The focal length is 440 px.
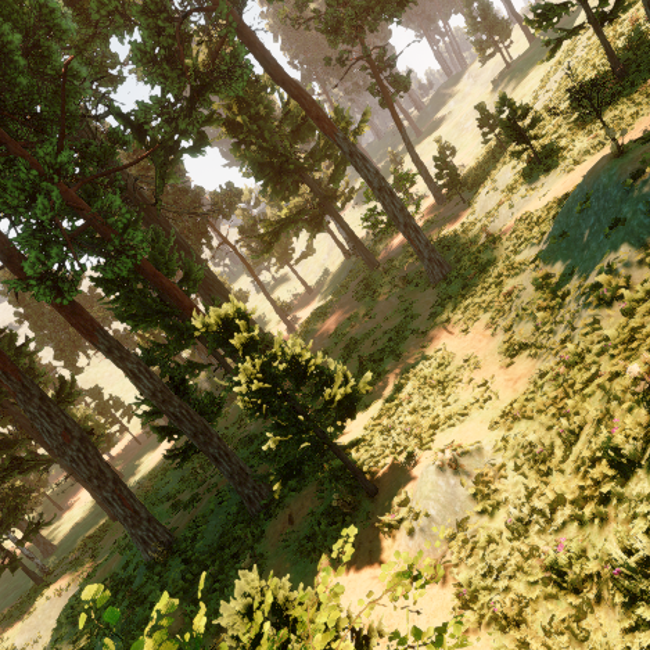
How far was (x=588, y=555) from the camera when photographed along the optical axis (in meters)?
5.97

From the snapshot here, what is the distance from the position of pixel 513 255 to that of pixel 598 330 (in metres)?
7.80

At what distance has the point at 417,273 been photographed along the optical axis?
25.6 meters

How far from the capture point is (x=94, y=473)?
14.7m

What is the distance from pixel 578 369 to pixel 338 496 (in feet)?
21.1

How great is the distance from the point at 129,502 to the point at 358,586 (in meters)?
9.49

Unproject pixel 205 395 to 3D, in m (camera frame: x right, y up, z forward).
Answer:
(-5.05, -3.09, 19.04)

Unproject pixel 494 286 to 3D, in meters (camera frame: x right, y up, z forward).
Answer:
(6.22, 1.37, 16.10)

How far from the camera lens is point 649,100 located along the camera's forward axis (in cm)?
1710

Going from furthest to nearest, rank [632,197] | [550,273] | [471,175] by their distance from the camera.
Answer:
[471,175] → [550,273] → [632,197]

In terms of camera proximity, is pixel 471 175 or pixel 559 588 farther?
pixel 471 175

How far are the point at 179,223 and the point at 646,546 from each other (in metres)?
45.8

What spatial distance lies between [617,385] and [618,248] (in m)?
4.17

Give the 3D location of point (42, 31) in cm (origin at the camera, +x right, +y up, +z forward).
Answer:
(-750, 776, 1284)

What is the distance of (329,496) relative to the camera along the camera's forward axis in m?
12.6

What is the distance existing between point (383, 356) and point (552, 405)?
10.5 metres

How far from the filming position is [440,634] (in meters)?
3.58

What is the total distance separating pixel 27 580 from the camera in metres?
32.7

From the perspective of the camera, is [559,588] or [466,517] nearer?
[559,588]

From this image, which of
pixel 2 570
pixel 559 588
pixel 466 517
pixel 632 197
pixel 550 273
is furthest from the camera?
pixel 2 570

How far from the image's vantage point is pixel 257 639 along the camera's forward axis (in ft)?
17.8

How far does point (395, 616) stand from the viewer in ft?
26.0

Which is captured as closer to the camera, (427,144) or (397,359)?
(397,359)
